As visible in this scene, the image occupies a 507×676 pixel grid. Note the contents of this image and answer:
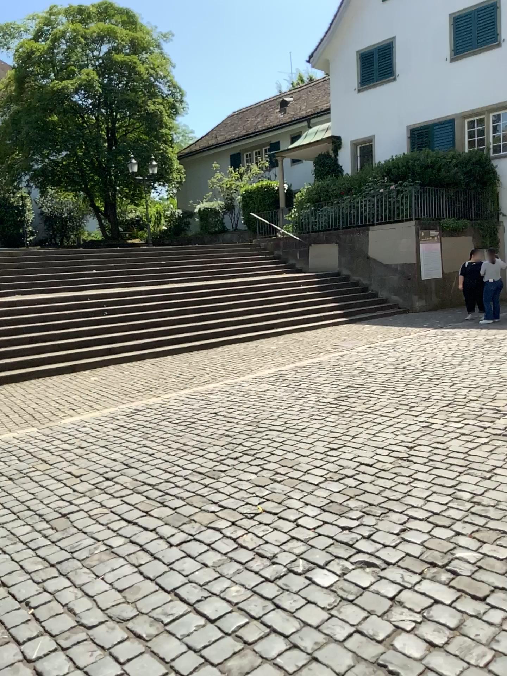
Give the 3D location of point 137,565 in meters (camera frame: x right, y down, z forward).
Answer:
(-0.62, 1.21, 2.94)

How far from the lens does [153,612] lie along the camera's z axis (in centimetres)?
252

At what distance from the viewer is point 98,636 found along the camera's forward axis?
7.86 feet

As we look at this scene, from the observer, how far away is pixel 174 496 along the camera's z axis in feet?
12.8

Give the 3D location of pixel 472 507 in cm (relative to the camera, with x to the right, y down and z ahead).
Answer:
(129, 101, 332)

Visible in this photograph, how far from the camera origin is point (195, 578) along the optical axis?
9.11 ft

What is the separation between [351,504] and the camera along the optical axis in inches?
139

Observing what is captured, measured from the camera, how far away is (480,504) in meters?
3.35

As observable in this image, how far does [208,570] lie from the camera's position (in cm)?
284

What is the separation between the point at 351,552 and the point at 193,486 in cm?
149

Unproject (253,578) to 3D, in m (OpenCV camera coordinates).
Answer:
(-0.01, 1.18, 2.73)

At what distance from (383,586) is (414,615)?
9.6 inches

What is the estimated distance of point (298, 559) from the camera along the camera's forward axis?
2871 mm

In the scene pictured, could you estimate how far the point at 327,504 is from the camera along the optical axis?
140 inches
